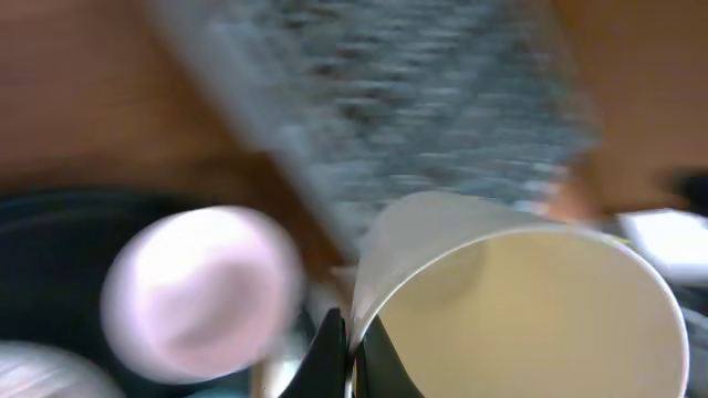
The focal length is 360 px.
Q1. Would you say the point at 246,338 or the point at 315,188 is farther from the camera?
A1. The point at 315,188

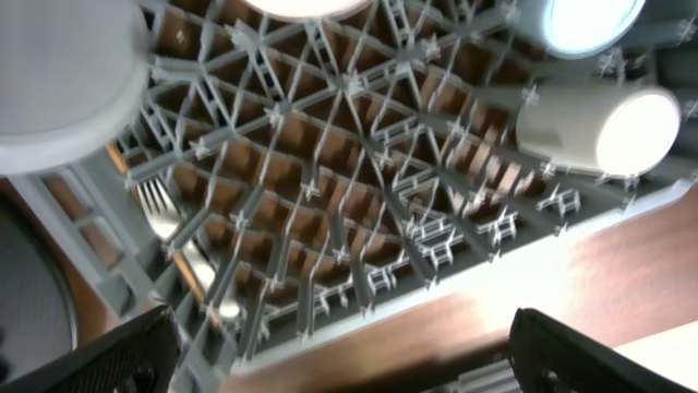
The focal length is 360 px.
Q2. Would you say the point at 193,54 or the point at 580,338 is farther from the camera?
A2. The point at 193,54

